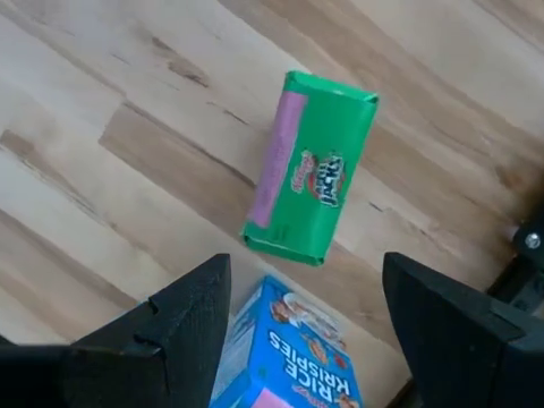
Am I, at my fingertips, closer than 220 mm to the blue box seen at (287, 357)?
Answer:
yes
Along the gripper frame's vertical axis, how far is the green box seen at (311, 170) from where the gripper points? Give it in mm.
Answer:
up by 18 mm
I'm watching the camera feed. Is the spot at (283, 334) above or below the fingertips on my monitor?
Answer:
below
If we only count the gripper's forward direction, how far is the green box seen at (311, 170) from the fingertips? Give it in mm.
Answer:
43 mm
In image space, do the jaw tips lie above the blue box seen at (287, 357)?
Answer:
yes
